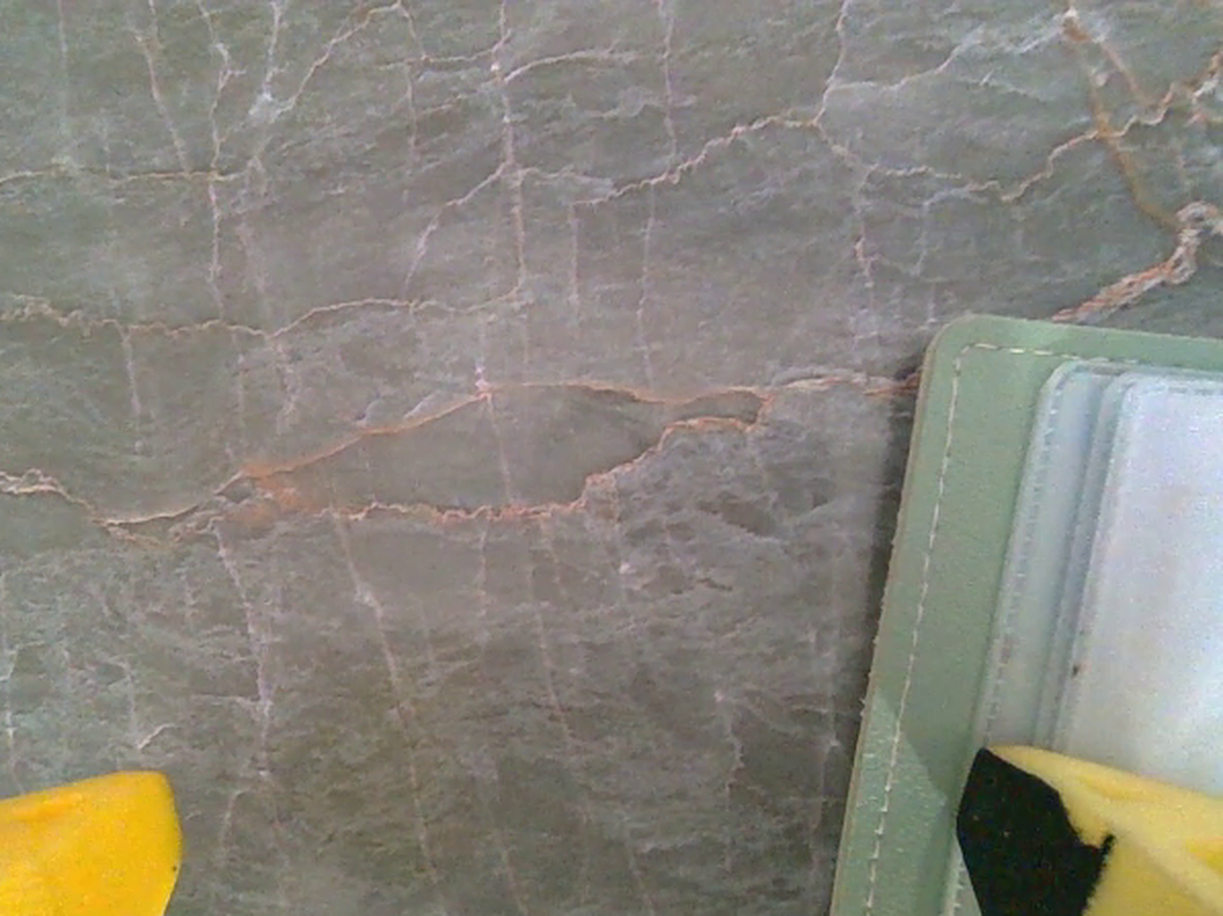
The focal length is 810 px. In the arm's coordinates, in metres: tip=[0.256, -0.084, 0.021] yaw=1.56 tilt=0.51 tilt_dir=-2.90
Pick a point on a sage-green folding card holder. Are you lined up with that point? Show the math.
Sage-green folding card holder: pixel (1021, 429)
Spot straight below the gripper: (583, 758)
Gap right in the picture: about 0.056 m
Gap up in the picture: about 0.042 m
Picture right, in the arm's axes = (cos(yaw), sin(yaw)) = (cos(1.56), sin(1.56)) = (0.011, 1.000)
Picture up, in the arm's axes = (-sin(yaw), cos(yaw)) = (-1.000, 0.011)
Move = gap right * picture right + gap up * picture up = 0.056 * (0.011, 1.000) + 0.042 * (-1.000, 0.011) = (-0.041, 0.056) m
Goal = tip + move = (0.256, -0.084) + (-0.041, 0.056) = (0.215, -0.028) m
Length of the move = sqrt((-0.041)^2 + 0.056^2) = 0.069 m
Lined up (within 0.02 m)? 0.069 >= 0.02, so no
